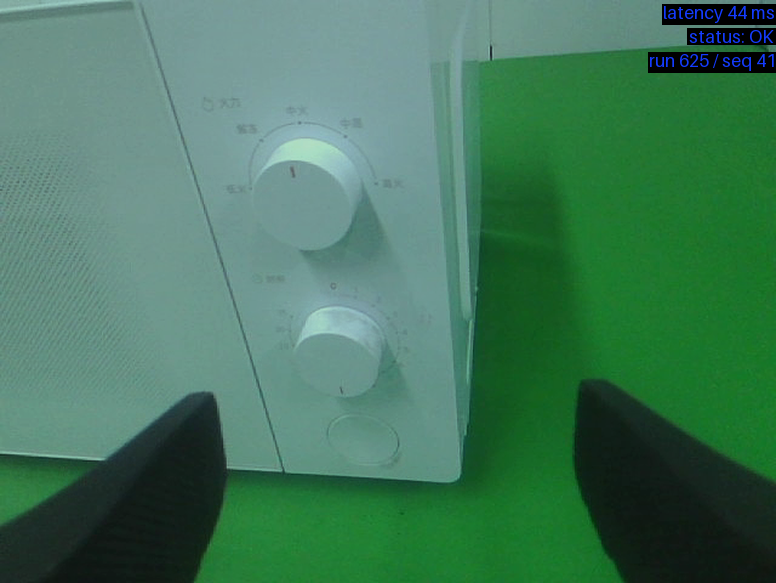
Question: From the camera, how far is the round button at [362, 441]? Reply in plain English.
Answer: Around 28.9 cm.

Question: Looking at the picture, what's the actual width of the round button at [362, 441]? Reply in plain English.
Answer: Around 3.5 cm across.

